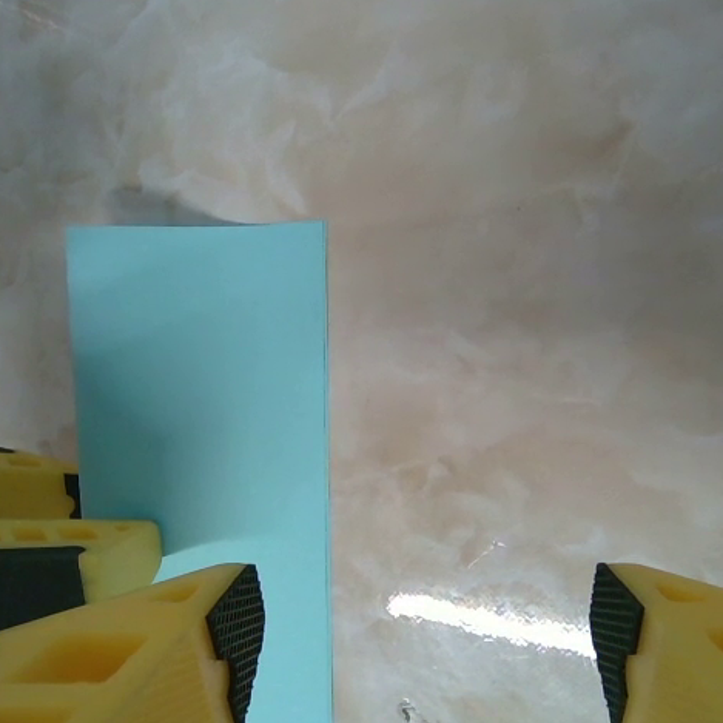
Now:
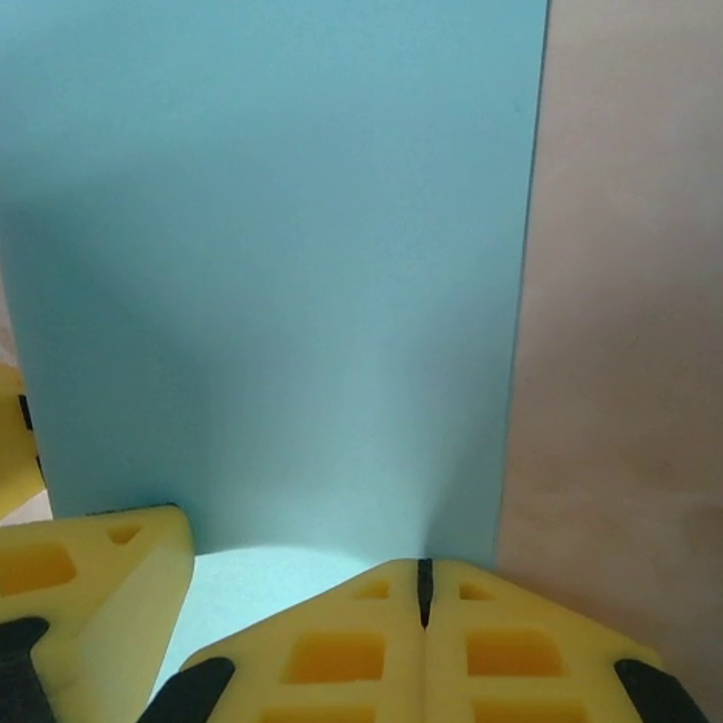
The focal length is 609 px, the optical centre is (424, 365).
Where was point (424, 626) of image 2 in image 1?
on the gripper
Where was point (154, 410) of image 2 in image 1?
[153, 468]
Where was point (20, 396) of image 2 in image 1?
[64, 474]
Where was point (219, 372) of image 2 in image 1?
[191, 442]
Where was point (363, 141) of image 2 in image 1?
[259, 326]
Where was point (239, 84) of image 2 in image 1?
[205, 303]
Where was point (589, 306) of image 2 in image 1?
[351, 389]
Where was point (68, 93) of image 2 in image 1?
[120, 308]
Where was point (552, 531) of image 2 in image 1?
[350, 498]
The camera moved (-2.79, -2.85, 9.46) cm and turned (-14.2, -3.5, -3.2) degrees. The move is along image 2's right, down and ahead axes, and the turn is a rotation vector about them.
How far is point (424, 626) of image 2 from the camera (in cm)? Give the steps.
Same point in image 1: it moves with the camera, so can't triangulate
Estimated depth ≈ 7.1 cm
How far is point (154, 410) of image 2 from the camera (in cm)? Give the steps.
Same point in image 1: (153, 468)
Lens distortion: small
With the camera's turn undone = (153, 468) rotated by (14.2, 3.5, 3.2) degrees = (197, 302)
Parallax in y = 302 - 410 = -108 px
Pixels from centre = 302 - 365 = -63 px
Depth = (focal length · move down - pixels from centre · move ahead) / parallax = (609 · (-2.85) - (-63) · 9.46) / (-108) = (-1735.65 - (-595.98)) / (-108) = -1139.67 / (-108) = 10.6 cm
